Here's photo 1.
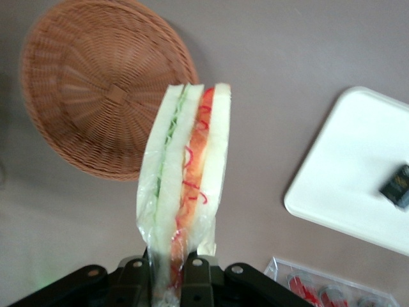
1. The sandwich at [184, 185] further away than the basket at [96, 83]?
No.
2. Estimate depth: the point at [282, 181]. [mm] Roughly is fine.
495 millimetres.
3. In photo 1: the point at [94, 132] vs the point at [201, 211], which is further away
The point at [94, 132].
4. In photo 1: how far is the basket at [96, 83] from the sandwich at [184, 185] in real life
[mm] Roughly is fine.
384 millimetres.
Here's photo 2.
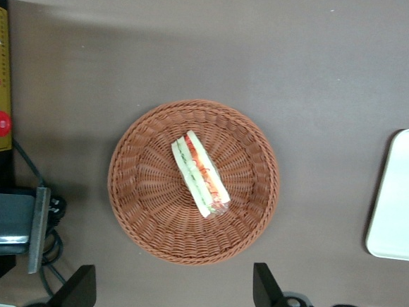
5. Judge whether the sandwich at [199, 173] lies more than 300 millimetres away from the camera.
Yes.
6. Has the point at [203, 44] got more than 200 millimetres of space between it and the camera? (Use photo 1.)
Yes.
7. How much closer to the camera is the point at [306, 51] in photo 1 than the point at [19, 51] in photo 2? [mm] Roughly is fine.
83 millimetres.
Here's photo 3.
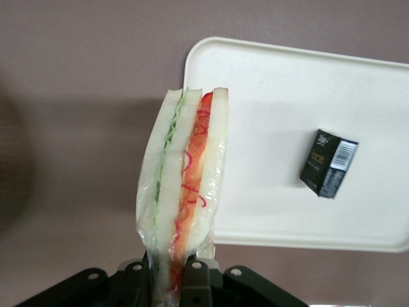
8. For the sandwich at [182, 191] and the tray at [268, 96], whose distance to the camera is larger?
The tray.
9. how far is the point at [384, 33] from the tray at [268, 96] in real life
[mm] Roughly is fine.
154 millimetres.
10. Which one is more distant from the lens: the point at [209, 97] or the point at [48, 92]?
The point at [48, 92].
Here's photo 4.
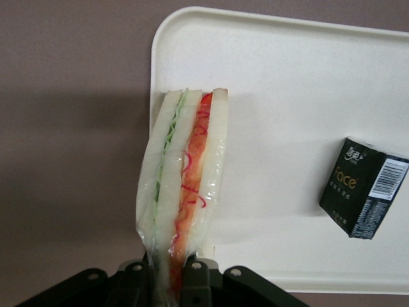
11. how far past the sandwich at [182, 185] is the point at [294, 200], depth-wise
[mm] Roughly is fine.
125 millimetres.
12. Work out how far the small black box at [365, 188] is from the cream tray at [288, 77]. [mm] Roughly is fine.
110 millimetres.
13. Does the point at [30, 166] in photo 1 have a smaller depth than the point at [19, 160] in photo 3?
No.
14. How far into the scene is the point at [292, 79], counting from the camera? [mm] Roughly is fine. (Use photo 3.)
302 millimetres.
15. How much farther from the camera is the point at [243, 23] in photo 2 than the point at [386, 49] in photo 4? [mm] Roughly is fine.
273 millimetres.
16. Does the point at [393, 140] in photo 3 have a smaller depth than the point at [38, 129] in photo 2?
Yes.
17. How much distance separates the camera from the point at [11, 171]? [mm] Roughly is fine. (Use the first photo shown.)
524 millimetres.
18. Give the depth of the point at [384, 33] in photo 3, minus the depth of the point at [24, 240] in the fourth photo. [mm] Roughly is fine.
45 millimetres.
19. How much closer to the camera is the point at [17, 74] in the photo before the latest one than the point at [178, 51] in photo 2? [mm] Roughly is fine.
207 millimetres.
